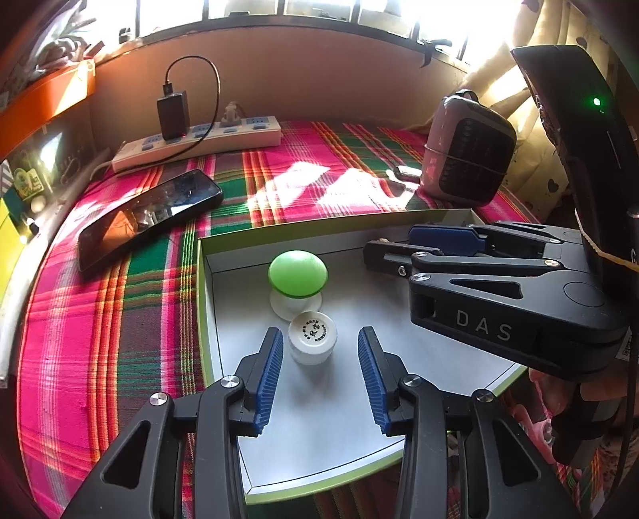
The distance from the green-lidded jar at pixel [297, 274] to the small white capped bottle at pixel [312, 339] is 1.5 in.
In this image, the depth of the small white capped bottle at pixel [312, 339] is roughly 4.9 in.
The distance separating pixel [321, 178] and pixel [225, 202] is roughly 4.3 in.
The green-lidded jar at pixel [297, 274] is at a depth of 5.4 in.
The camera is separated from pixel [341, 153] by 12.4 in.
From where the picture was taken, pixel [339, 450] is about 4.1 in away.
